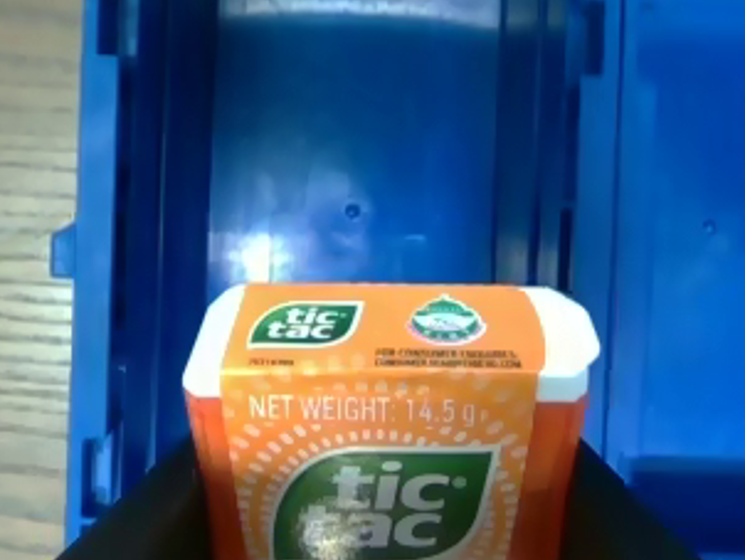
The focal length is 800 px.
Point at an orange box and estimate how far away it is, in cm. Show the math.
Location: (383, 395)
Edge pixels: (198, 455), (573, 455)
Apparent size = 573 - 198 = 375 px
Physical size ≈ 3.4 cm
Distance = focal length * physical size / apparent size = 800 * 3.4 / 375 = 7.3 cm
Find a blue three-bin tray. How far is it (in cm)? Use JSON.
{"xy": [741, 87], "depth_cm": 22.6}
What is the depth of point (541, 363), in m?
0.069
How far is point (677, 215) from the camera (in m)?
0.226
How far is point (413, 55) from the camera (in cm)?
22.5
